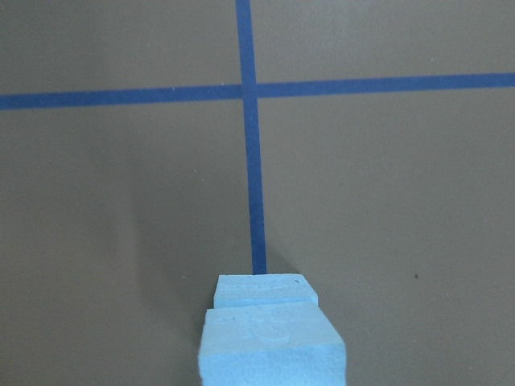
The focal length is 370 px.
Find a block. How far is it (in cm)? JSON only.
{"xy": [294, 293], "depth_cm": 21.0}
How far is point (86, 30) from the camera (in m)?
0.25
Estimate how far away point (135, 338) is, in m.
0.26
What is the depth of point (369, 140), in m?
0.26
